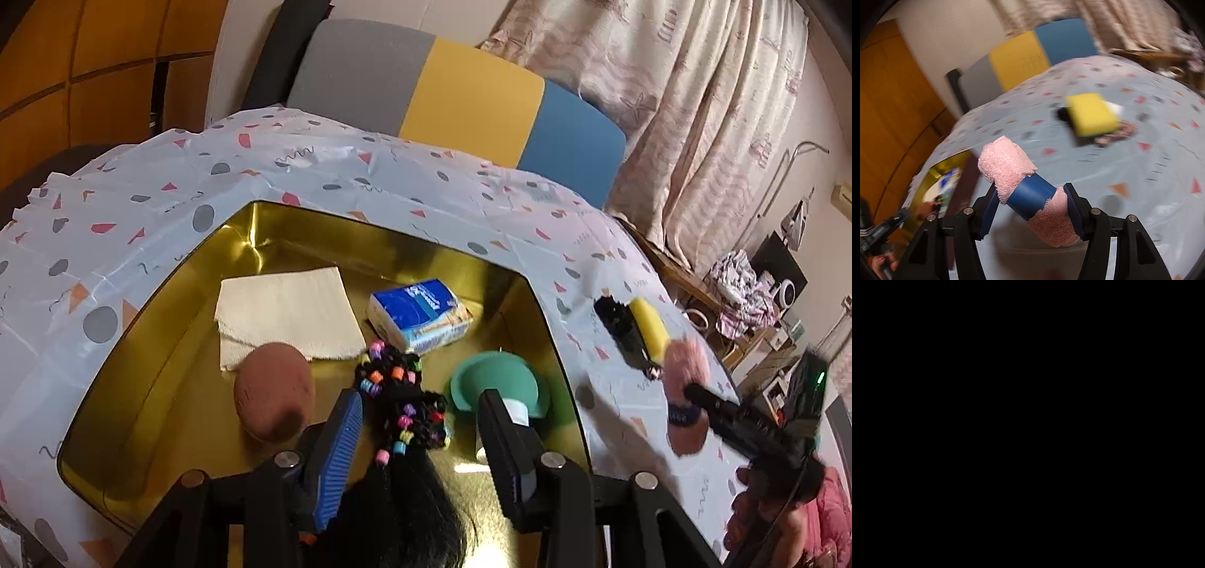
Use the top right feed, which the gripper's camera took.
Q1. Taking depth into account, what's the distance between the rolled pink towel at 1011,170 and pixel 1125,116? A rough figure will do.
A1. 267 mm

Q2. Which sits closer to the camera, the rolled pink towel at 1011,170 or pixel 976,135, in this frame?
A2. the rolled pink towel at 1011,170

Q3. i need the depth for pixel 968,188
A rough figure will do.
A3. 246 mm

